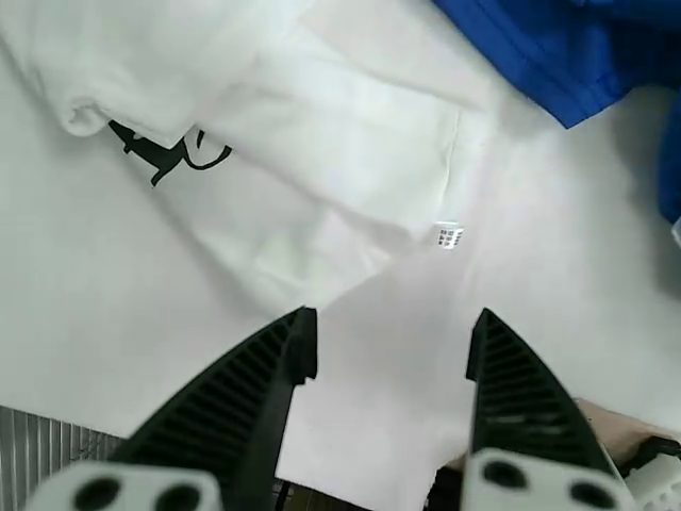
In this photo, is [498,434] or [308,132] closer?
[498,434]

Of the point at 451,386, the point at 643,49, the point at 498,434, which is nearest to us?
the point at 498,434

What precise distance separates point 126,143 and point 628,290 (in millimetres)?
239

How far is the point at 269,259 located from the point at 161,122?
72 mm

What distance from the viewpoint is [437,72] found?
20.6cm

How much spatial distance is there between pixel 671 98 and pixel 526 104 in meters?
0.058

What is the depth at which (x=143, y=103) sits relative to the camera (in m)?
0.198

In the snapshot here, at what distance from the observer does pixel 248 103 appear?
0.663ft

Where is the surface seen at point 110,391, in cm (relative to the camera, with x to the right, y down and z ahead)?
(-12.9, 7.6, 27.2)

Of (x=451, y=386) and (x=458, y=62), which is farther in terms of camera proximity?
(x=451, y=386)

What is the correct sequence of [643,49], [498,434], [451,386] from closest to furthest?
1. [498,434]
2. [643,49]
3. [451,386]

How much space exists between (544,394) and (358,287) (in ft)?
0.480

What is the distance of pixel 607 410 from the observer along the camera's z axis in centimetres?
24.2

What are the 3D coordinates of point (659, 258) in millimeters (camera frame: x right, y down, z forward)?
(144, 1, 217)

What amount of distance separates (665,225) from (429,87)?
12.1cm

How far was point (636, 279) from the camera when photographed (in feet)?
0.725

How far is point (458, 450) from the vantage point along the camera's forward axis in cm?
25.7

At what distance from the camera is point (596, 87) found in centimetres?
19.7

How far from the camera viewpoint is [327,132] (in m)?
0.206

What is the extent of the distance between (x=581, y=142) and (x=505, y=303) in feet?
0.261

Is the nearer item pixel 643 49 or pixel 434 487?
pixel 643 49

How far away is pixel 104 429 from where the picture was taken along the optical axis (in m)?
0.280

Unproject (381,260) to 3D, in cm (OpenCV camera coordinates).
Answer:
(2.0, 0.2, 22.9)
